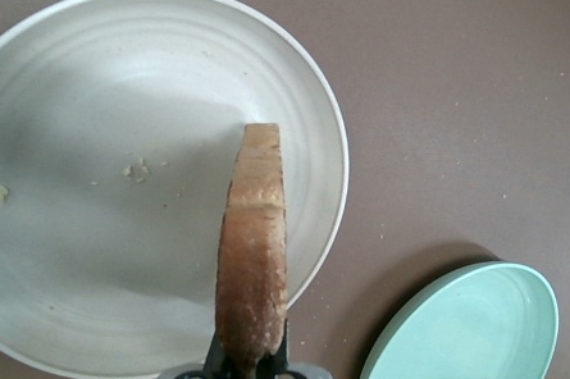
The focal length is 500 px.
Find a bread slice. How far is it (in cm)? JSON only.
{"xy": [250, 284], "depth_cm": 12.6}
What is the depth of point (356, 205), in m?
0.319
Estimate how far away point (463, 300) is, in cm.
38.4
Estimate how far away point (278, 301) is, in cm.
12.8
